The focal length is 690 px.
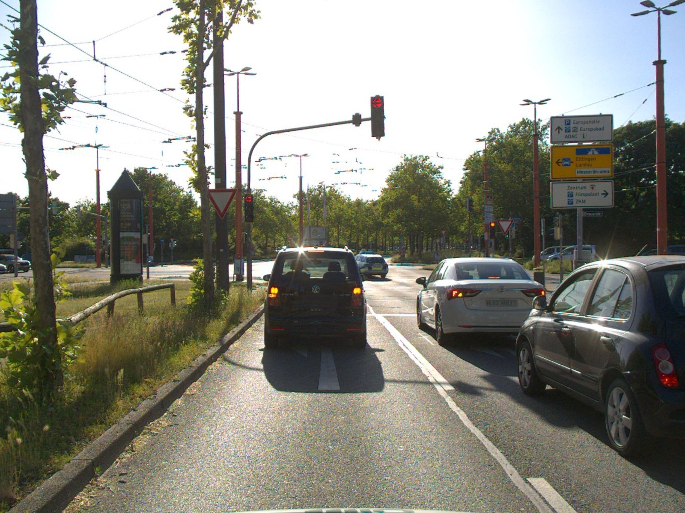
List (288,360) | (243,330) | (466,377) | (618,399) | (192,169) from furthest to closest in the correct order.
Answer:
(192,169), (243,330), (288,360), (466,377), (618,399)

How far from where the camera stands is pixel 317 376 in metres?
8.71

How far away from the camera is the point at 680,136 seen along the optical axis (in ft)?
231

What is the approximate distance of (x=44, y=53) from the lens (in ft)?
21.4

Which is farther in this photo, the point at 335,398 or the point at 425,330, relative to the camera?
the point at 425,330

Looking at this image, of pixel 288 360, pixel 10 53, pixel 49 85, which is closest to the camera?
pixel 10 53

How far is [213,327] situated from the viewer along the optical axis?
39.1 feet

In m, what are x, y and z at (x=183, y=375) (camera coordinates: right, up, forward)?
(-1.84, -1.32, 8.00)

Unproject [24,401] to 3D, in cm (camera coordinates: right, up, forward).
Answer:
(-283, -123, 607)

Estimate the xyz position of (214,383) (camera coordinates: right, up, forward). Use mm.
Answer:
(-1539, -1450, 8265)

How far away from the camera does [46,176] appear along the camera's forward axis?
6.44 meters

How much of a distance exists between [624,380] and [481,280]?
590 centimetres

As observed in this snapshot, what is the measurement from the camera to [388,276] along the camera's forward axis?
43.8 m

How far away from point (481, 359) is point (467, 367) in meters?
0.92

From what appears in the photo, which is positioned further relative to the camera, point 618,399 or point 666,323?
point 618,399

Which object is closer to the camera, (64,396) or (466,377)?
(64,396)

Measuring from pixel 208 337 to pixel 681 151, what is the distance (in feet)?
221

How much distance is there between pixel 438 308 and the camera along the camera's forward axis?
1258 centimetres

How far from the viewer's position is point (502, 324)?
11.2 meters

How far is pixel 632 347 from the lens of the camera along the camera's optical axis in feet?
17.9

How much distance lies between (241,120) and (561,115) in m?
22.7

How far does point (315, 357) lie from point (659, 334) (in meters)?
5.86

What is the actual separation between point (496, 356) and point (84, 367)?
6100mm
